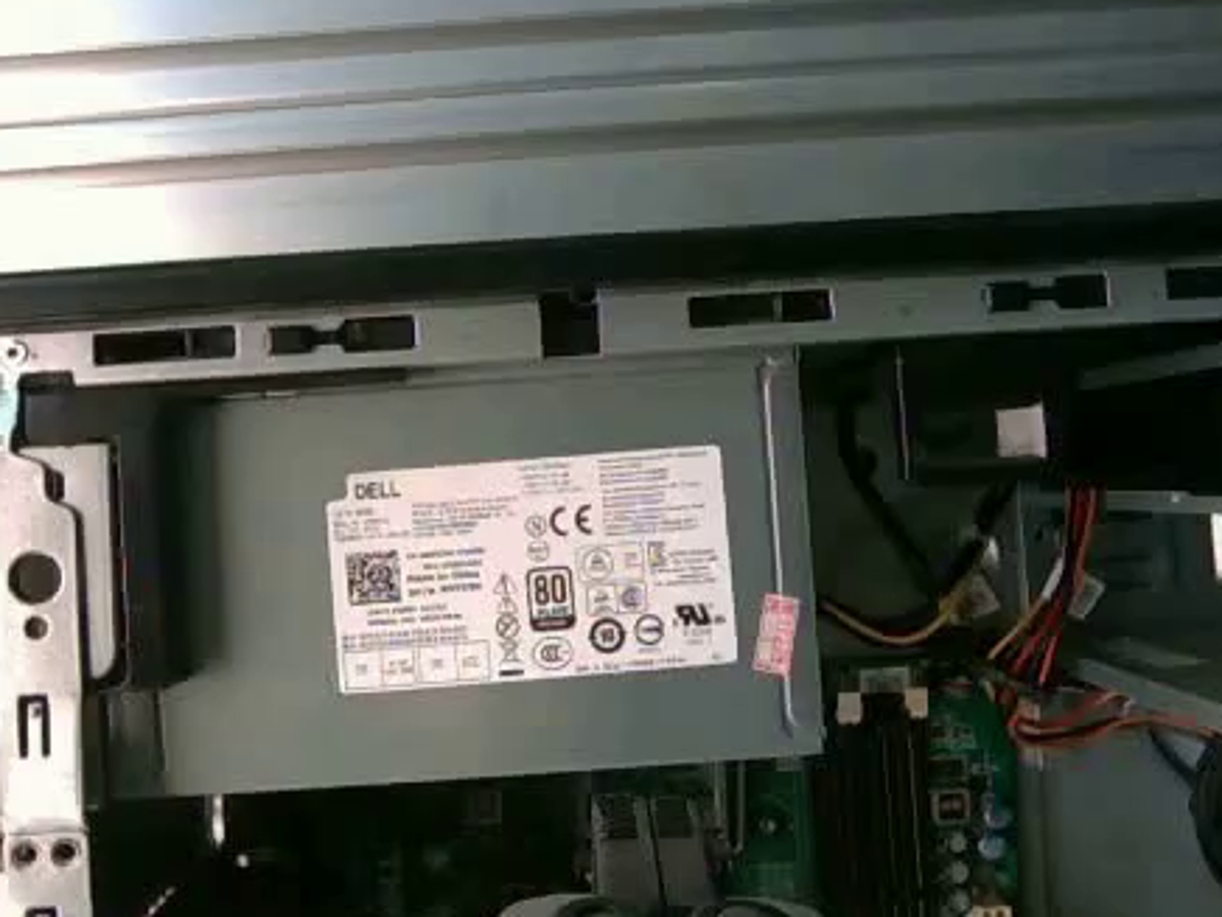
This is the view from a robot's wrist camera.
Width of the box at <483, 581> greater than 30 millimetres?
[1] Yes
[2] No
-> 1
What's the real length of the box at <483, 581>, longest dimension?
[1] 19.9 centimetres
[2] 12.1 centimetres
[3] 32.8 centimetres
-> 2
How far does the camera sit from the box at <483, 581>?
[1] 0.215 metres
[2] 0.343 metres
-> 1
